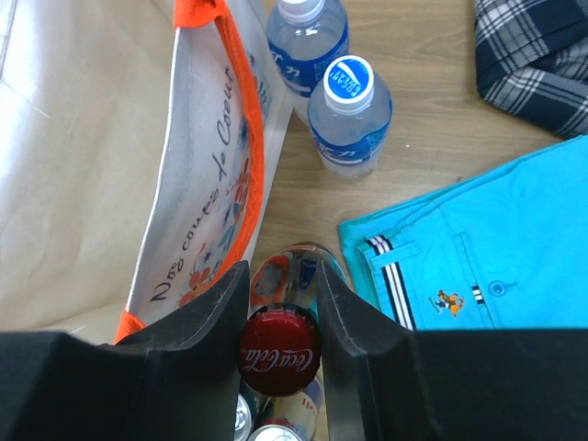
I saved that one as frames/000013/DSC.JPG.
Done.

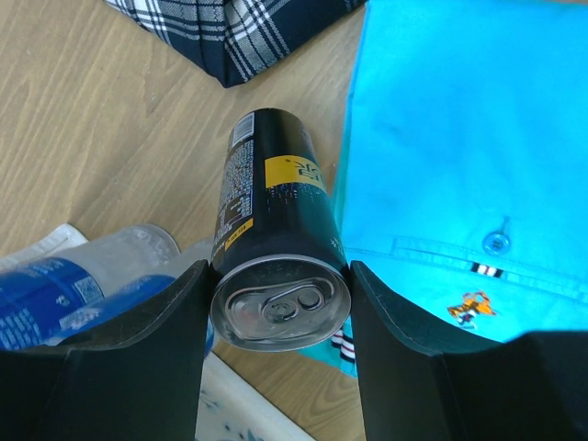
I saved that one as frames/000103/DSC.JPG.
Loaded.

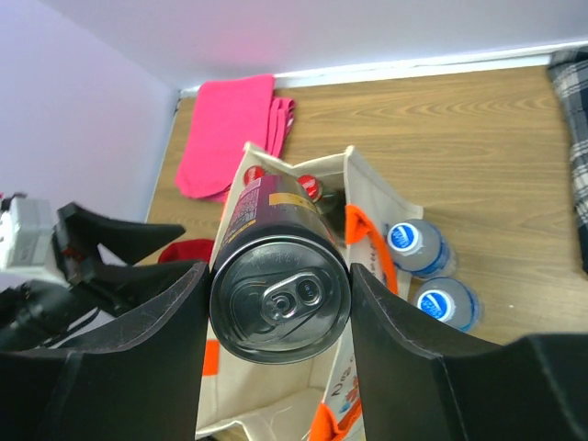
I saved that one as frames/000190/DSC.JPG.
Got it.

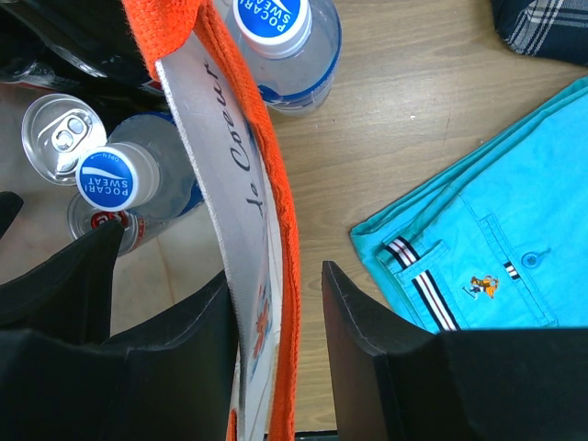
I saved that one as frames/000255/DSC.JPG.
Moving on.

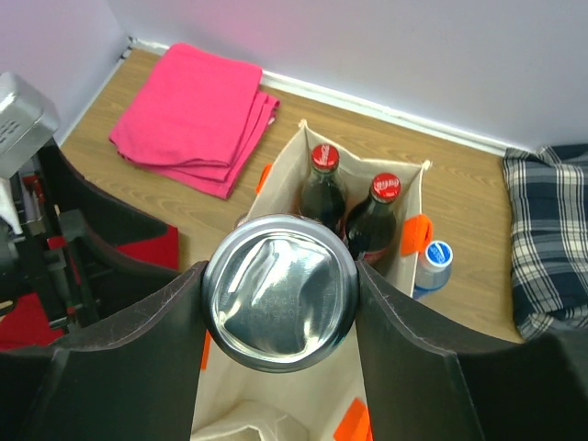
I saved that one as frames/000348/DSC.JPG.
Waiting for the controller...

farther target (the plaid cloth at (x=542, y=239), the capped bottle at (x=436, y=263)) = plaid cloth
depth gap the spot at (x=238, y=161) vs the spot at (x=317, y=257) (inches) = 21
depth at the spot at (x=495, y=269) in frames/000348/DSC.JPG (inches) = 23
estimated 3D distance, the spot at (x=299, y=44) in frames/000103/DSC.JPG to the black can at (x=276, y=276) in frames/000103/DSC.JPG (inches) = 7
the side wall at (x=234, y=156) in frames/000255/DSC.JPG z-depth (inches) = 6
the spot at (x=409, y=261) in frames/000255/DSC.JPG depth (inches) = 13
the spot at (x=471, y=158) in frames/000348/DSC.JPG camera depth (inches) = 26
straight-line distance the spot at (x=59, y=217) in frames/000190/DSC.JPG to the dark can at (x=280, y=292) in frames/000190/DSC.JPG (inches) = 12
